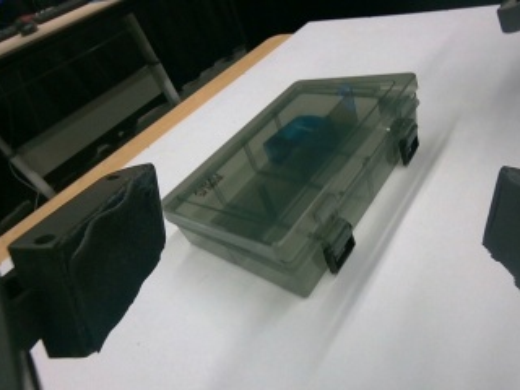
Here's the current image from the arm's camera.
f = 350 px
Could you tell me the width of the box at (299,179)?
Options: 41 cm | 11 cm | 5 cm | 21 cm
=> 21 cm
